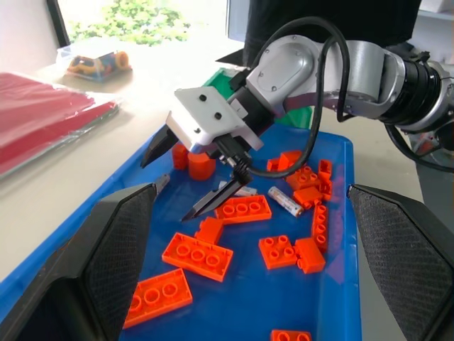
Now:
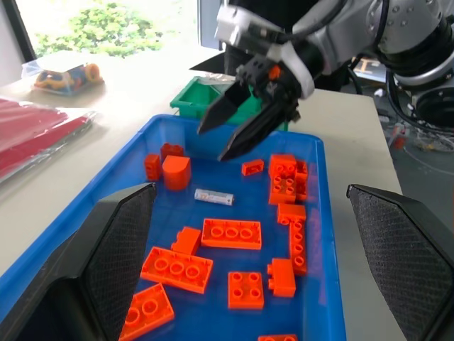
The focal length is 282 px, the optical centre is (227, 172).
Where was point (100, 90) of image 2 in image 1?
[128, 77]
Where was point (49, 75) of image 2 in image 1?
[81, 61]
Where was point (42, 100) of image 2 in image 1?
[73, 84]
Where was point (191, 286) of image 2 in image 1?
[210, 274]
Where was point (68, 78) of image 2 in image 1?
[99, 64]
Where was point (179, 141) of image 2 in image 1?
hidden
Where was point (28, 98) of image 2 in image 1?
[61, 81]
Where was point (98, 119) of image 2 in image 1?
[125, 105]
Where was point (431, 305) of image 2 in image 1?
on the gripper
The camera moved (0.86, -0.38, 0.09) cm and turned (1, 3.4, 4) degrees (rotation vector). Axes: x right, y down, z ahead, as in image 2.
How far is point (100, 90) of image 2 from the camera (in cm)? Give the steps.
Match in image 1: (128, 77)
Lens distortion: small
With the camera's turn undone = (128, 77) rotated by (-1, -3.4, -4) degrees = (103, 88)
Parallax in x = 103 − 100 = 3 px, too small to triangulate
Depth ≈ 62.5 cm
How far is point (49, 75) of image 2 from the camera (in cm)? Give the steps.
Match in image 1: (81, 61)
Lens distortion: small
With the camera's turn undone = (81, 61) rotated by (-1, -3.4, -4) degrees = (53, 74)
Parallax in x = 53 − 49 = 4 px, too small to triangulate
Depth ≈ 57.9 cm
